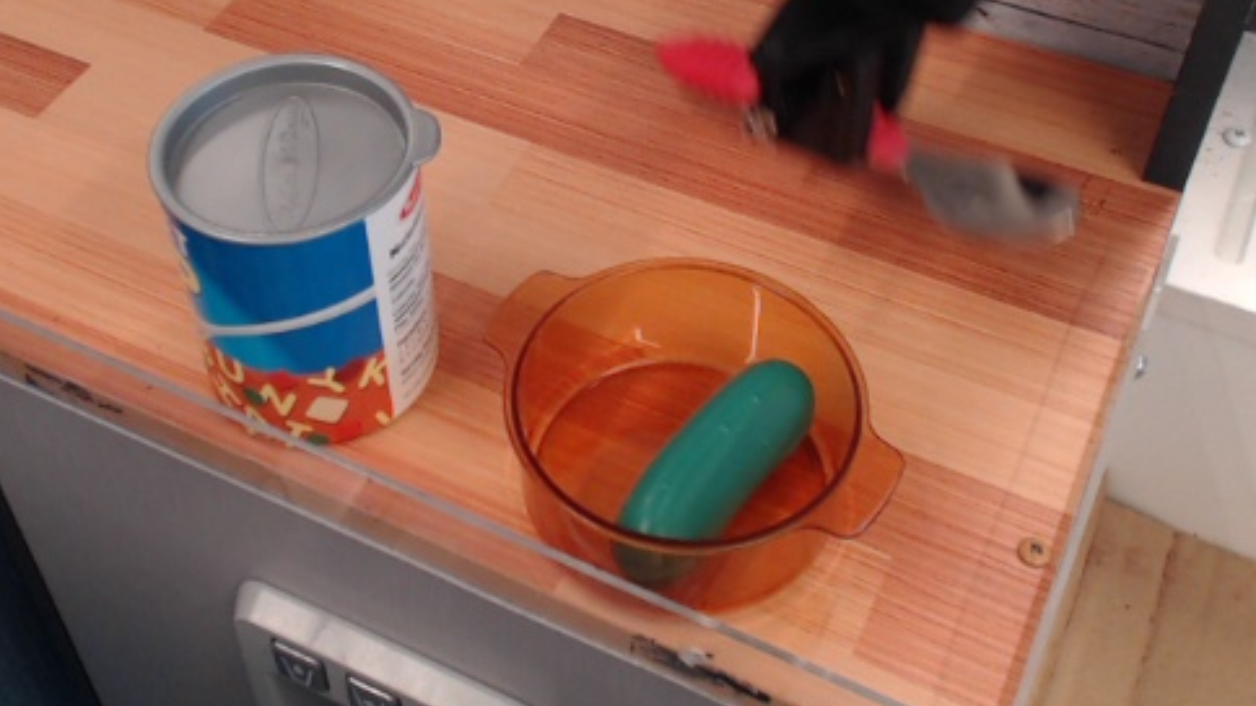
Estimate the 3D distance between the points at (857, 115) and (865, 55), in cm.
2.0
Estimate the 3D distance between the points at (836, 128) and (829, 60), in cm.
3.5
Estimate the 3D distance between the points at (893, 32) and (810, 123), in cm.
3.6
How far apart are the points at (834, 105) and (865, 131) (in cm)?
1.9
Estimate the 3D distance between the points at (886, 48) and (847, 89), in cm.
4.4
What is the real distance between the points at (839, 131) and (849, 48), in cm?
3.8
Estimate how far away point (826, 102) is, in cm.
43.4
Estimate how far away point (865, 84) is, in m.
0.428
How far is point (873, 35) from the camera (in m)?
0.463
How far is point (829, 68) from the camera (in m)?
0.425
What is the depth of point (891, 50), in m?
0.463
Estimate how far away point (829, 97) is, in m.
0.432
